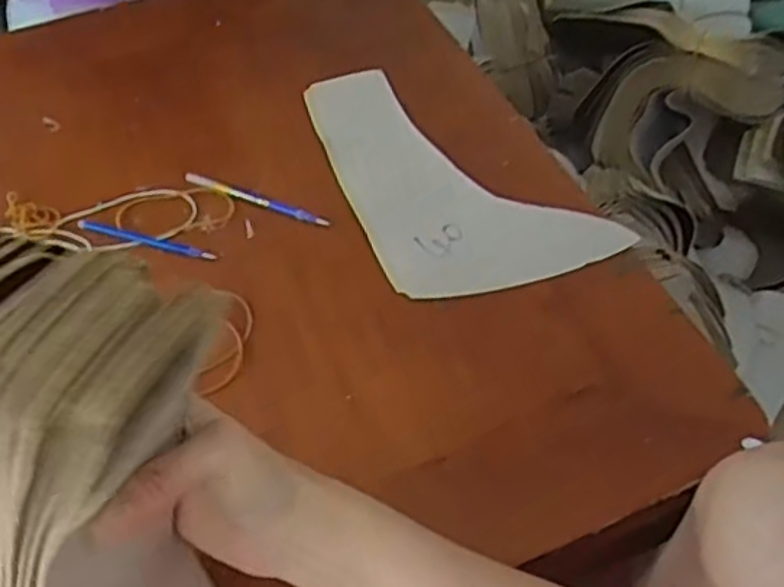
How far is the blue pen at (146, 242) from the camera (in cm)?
59.4
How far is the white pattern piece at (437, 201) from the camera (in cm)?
60.9
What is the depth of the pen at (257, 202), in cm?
61.0
